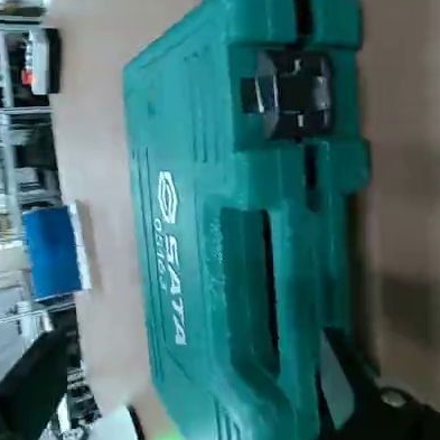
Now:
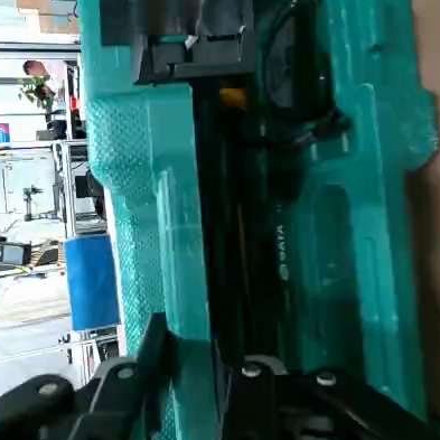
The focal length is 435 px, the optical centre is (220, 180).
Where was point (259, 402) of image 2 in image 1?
on the gripper
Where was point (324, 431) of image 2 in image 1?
on the gripper
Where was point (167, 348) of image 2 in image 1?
on the gripper
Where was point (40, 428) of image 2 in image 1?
on the gripper
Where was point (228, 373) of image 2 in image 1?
on the gripper
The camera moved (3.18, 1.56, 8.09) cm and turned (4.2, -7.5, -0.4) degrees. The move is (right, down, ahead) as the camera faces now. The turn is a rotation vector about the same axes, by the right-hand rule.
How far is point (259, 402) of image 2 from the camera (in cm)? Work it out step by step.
In image 1: it moves with the camera, so can't triangulate
Depth ≈ 9.2 cm
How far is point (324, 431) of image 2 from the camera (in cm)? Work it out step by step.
In image 1: it moves with the camera, so can't triangulate
Depth ≈ 9.6 cm
